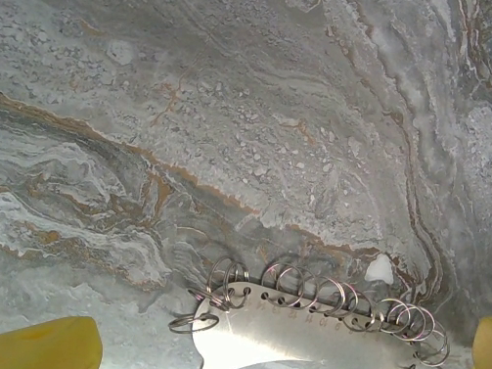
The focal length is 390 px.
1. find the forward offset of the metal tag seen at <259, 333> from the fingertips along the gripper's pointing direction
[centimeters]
8.1 centimeters or so.
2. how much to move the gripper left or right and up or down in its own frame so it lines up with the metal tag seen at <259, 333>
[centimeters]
Move 1.3 centimeters left and 8.0 centimeters down.
